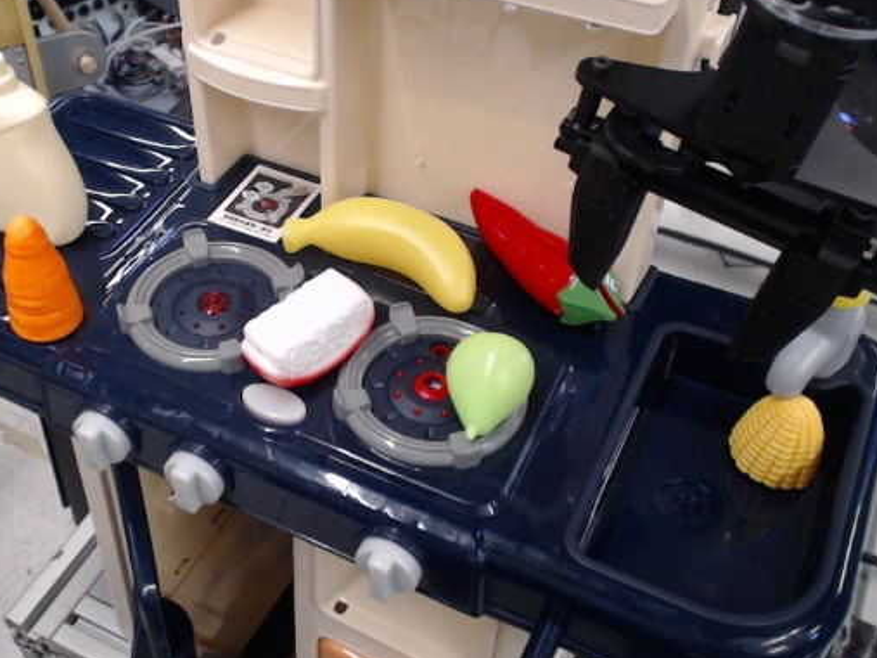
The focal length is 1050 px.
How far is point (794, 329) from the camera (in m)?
0.300
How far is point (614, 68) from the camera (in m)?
0.295
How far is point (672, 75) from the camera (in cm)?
29.5
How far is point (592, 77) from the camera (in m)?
0.292
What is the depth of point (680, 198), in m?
0.302
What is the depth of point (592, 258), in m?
0.325
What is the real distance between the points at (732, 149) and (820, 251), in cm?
3.6
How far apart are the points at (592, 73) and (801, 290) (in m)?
0.083
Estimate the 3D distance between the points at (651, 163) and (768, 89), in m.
0.046
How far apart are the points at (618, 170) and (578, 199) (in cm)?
1.8
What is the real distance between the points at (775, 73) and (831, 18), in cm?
2.2
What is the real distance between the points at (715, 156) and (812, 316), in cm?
5.5
